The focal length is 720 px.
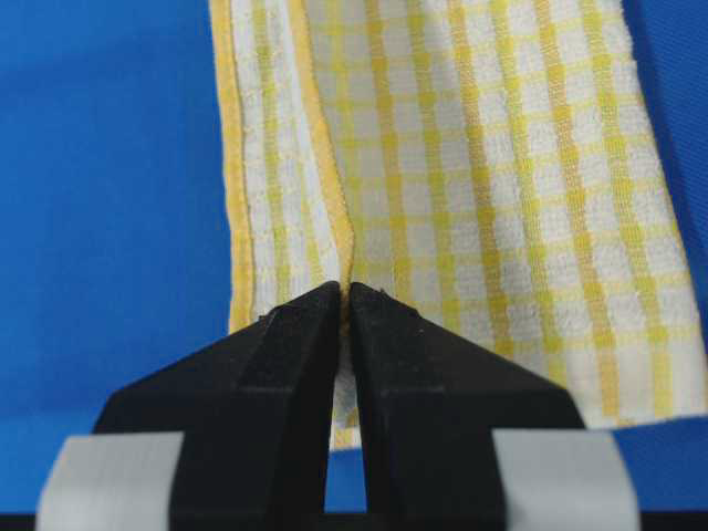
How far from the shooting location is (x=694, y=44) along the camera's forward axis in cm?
21.2

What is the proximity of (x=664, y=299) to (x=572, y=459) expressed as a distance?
12.3 cm

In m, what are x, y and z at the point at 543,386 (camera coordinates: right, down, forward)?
(0.024, 0.014, 0.090)

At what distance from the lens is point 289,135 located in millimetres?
221

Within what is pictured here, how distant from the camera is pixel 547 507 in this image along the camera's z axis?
77 millimetres

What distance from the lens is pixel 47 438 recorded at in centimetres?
23.9

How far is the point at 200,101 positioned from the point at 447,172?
9.6 cm

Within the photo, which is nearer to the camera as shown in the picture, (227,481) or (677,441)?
(227,481)

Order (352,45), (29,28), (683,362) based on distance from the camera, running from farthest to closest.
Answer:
(29,28), (352,45), (683,362)

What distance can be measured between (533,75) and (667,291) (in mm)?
75

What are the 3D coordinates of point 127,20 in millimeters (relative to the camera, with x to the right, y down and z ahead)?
(-83, -96, 270)

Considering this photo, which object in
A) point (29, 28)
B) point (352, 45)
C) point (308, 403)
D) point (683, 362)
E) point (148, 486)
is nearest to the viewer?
point (148, 486)

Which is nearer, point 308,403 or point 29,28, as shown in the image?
point 308,403

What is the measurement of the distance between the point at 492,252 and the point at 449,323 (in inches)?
0.94

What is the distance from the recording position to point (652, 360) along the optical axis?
18.4 centimetres

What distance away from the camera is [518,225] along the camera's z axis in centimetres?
20.5

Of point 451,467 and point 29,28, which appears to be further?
point 29,28

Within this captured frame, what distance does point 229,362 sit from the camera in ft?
0.327

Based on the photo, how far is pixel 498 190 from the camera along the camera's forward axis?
0.209 meters

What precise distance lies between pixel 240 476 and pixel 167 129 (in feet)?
0.653

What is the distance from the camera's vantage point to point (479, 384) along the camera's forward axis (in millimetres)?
91

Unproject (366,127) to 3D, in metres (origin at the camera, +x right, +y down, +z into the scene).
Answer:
(0.005, -0.045, 0.219)

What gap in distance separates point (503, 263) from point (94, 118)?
6.28 inches
